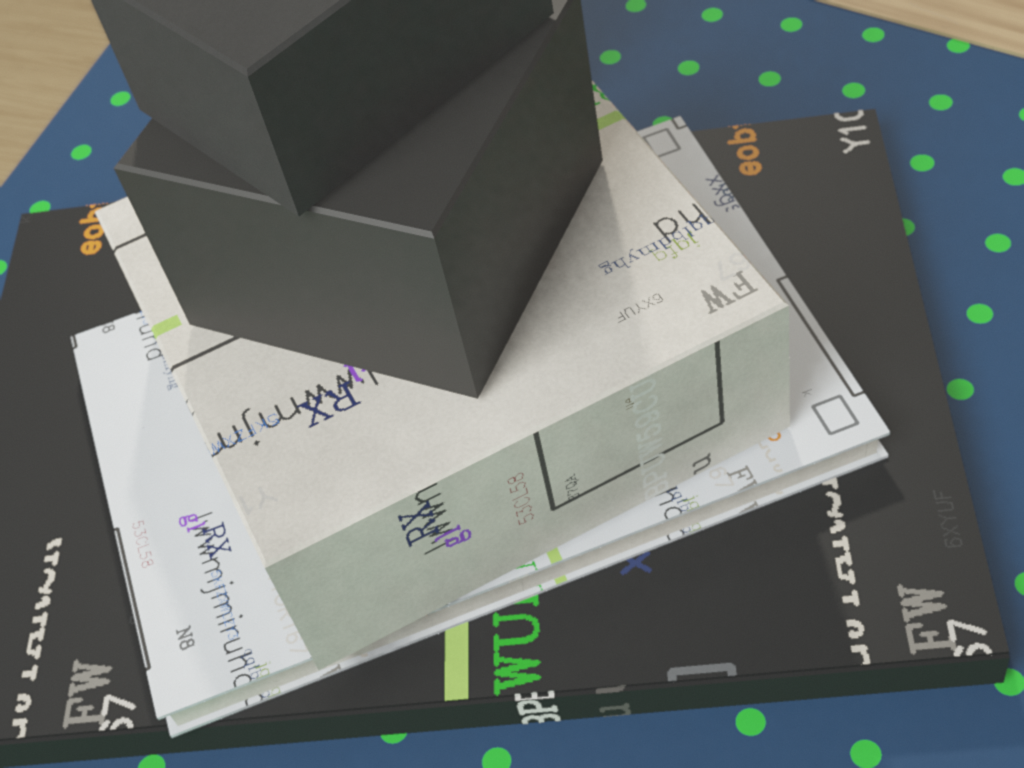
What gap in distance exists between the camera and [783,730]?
331 millimetres

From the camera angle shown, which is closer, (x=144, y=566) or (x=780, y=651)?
(x=780, y=651)

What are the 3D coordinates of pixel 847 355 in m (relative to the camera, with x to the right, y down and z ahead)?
(0.082, -0.007, 0.374)

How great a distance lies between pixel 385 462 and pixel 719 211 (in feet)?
0.437

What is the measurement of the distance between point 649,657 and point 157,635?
0.109 meters

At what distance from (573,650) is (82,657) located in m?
0.114

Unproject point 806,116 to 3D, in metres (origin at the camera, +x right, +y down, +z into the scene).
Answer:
(0.085, -0.077, 0.445)

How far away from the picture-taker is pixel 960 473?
13.76 inches

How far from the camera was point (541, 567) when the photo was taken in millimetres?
339

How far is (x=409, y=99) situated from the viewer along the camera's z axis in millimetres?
287

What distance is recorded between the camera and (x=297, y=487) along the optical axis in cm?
30.6

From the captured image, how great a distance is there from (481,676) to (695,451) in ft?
0.223

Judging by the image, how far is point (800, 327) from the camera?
1.211 ft

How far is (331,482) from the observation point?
12.05 inches

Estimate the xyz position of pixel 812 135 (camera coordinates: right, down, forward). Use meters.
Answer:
(0.082, -0.068, 0.422)

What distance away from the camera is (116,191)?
0.469 meters

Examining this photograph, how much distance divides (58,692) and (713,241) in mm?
179

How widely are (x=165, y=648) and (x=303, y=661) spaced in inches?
1.27

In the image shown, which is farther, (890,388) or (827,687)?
(890,388)

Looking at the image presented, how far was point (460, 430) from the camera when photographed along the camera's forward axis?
309 mm

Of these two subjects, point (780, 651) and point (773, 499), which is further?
point (773, 499)
